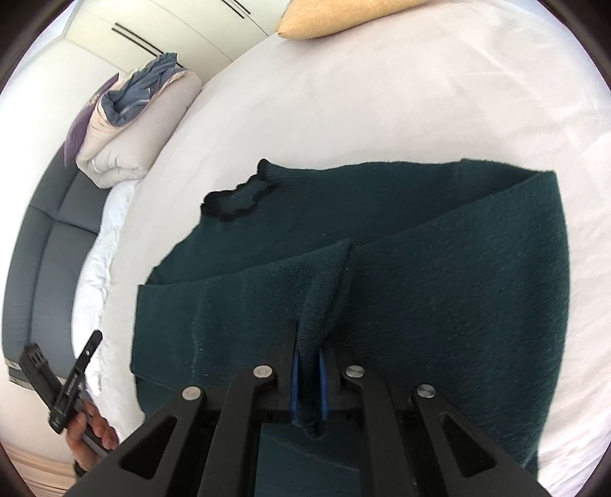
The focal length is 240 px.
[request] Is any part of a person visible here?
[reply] Yes, a hand.
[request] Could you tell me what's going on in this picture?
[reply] A black gripper is pinching a fold of a dark green garment laid out on a pale sheet. A hand holding another black gripper comes in from the left. Folded bedding, a grey padded headboard and light cabinets are in the background.
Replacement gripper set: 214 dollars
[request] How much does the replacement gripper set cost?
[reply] 214 dollars
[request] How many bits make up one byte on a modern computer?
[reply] Eight bits
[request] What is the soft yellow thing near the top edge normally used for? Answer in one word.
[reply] Cushioning
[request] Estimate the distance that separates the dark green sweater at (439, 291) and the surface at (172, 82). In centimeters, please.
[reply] about 128.9 centimetres
